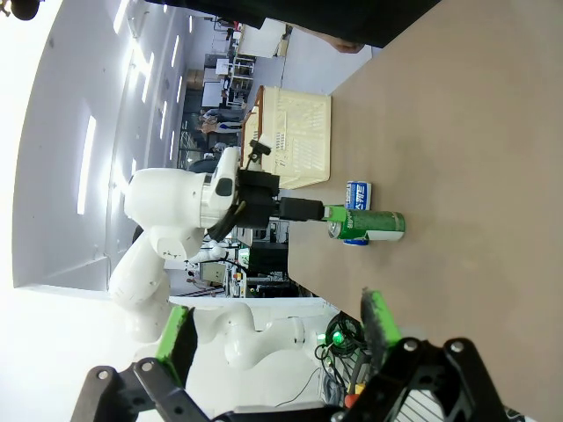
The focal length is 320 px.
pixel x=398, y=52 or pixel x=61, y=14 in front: Pixel x=398, y=52
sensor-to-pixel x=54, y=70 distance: 1.99 m
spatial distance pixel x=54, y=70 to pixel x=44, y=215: 1.24 m
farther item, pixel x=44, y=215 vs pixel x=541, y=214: Pixel x=44, y=215
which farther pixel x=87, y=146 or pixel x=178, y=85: Pixel x=178, y=85
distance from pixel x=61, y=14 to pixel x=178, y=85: 3.11 m
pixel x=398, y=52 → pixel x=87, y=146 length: 3.14 m
